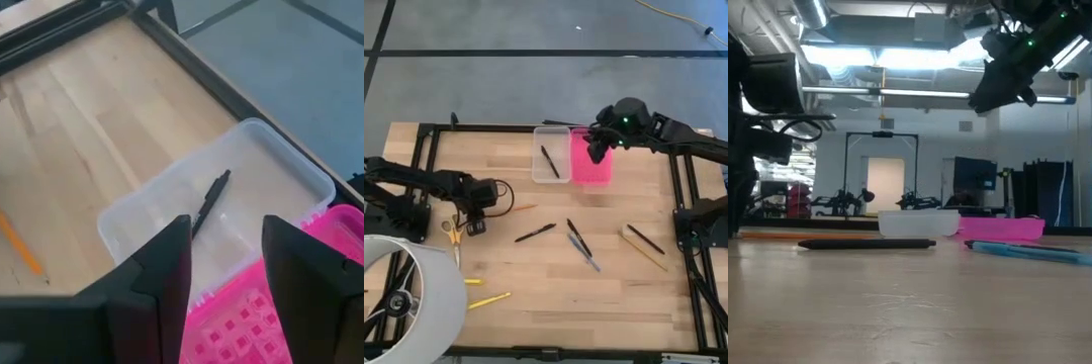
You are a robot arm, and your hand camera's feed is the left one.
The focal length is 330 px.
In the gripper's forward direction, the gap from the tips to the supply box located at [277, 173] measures 0.26 m.
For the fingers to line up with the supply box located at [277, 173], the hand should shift 0.08 m to the right.
